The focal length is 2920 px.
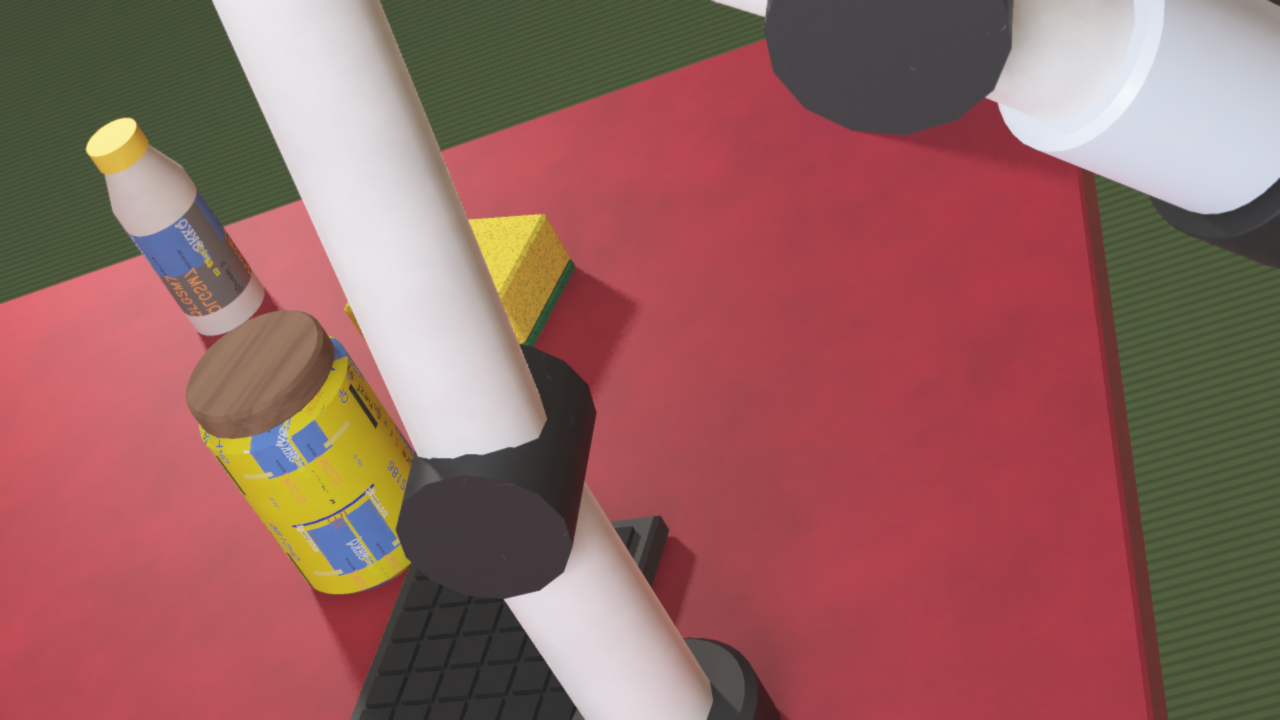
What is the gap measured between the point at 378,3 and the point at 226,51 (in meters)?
2.697

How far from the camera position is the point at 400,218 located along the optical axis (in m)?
1.000

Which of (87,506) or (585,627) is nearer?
(585,627)

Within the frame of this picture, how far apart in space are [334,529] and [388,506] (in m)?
0.028

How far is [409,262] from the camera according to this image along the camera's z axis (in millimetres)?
1012

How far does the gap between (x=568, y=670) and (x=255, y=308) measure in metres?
0.519

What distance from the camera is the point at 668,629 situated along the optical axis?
116.2 cm

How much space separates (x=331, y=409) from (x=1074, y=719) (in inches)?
15.00

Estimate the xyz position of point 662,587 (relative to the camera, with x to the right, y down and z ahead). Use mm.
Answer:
(10, 102, 1305)

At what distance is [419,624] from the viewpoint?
133.1cm

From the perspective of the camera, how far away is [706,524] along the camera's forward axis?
4.341ft

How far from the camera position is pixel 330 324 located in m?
1.571

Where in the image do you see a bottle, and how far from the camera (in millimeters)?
(176,230), 1566 millimeters

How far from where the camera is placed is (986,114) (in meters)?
1.457

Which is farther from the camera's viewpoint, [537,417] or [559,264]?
[559,264]

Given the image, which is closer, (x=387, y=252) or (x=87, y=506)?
(x=387, y=252)

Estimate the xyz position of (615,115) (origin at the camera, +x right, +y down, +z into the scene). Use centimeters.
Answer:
(-1.3, -13.4, 160.0)

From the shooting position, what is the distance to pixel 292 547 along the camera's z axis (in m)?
1.376
